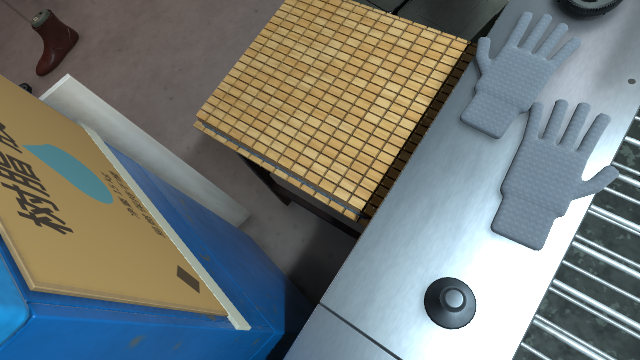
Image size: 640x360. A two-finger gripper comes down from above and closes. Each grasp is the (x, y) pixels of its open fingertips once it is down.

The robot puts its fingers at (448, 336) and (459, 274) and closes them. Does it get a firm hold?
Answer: Yes

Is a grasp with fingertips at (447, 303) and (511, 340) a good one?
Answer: No

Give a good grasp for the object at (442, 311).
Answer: [[423, 278], [477, 330]]

